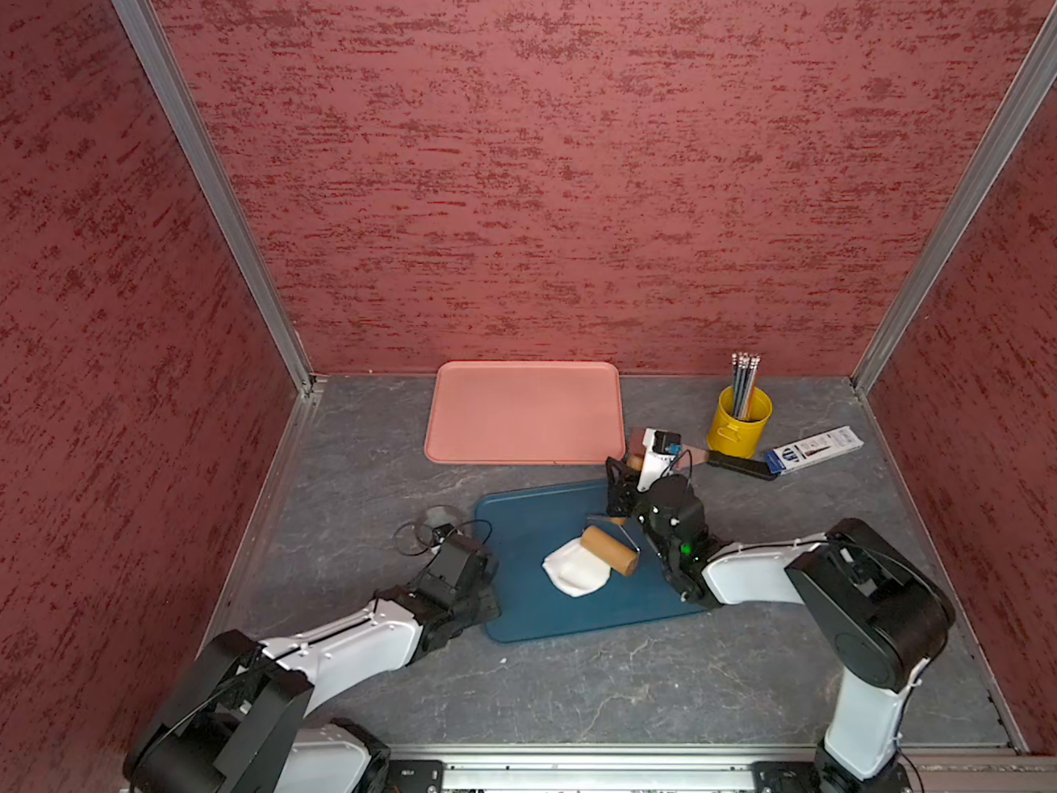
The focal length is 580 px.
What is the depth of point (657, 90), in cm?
82.9
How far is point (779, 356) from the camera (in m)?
1.234
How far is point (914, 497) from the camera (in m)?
1.104
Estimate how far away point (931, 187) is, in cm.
94.8
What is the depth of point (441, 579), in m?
0.708
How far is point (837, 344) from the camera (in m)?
1.207
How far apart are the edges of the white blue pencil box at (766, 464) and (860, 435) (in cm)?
20.1
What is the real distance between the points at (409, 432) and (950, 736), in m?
0.989
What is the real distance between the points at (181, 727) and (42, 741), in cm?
36.9
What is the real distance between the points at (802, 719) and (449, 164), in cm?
97.1
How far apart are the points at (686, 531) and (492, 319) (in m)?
0.622
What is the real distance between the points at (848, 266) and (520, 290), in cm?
60.1
